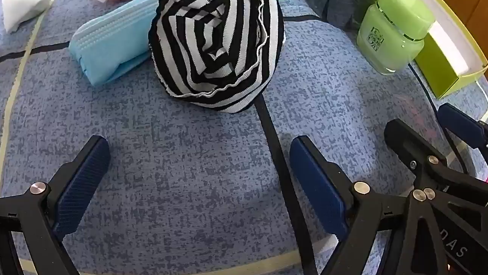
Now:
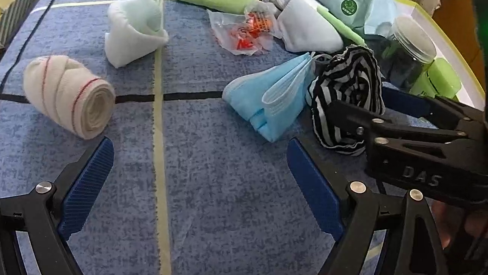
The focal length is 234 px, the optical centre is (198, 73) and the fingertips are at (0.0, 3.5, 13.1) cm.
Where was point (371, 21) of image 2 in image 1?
out of view
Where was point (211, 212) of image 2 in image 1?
[33, 161]
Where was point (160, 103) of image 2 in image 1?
[27, 57]
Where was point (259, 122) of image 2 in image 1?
[83, 62]
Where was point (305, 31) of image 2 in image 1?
out of view
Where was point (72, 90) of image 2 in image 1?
out of view
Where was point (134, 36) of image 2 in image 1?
[12, 1]
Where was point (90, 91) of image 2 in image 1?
out of view
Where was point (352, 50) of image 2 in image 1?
out of view
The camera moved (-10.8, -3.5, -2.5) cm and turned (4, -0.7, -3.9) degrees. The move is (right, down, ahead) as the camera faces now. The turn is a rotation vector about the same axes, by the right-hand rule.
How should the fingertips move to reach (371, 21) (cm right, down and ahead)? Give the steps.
Match in image 1: out of view, so can't triangulate
Depth ≈ 22.1 cm
Right of the camera ≈ 20.8 cm
Down from the camera ≈ -6.3 cm
Offset = (right, down, depth) − fingertips = (20.8, -6.3, 22.1) − (0.0, 3.5, 13.1) = (20.8, -9.8, 9.0) cm
Between the fingers? no
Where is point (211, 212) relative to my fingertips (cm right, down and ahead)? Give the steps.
Match in image 1: (33, 161)
Lens distortion: too large to triangulate
Depth ≈ 12.7 cm
Right of the camera ≈ 0.8 cm
Down from the camera ≈ 8.6 cm
Offset = (right, down, depth) − fingertips = (0.8, 8.6, 12.7) − (0.0, 3.5, 13.1) = (0.8, 5.1, -0.4) cm
Between the fingers? no
